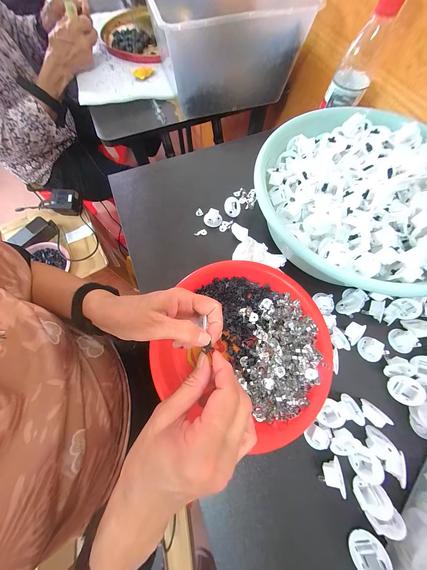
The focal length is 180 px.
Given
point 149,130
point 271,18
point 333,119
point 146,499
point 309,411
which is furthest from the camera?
point 149,130

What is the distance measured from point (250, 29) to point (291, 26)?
0.296 feet

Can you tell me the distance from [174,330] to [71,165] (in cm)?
77.6

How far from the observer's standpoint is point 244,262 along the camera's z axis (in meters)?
0.28

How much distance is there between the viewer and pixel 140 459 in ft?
0.44

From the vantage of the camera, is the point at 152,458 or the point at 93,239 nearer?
the point at 152,458

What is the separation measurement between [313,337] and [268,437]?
131 mm

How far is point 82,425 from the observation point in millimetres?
219

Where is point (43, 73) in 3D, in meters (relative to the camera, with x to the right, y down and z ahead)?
(-0.423, -0.526, 0.460)

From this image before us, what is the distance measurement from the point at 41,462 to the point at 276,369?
0.824 ft

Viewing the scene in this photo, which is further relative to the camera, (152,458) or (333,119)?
(333,119)

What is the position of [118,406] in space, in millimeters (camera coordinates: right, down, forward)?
(-138, 175, 267)

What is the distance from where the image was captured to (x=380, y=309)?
0.26 meters

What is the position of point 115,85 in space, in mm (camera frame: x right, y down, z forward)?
(-232, -470, 436)

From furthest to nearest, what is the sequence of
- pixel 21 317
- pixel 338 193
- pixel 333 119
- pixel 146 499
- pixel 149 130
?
pixel 149 130 → pixel 333 119 → pixel 338 193 → pixel 21 317 → pixel 146 499

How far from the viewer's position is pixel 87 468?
21.8 cm

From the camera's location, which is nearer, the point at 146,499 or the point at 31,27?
the point at 146,499

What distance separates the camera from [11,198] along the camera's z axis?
1550mm

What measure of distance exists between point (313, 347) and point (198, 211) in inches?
11.20

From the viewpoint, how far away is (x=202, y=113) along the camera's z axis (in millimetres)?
428

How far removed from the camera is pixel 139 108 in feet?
1.41

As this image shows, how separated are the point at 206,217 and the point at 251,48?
36.1 centimetres

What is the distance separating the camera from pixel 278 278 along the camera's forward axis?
27.8cm
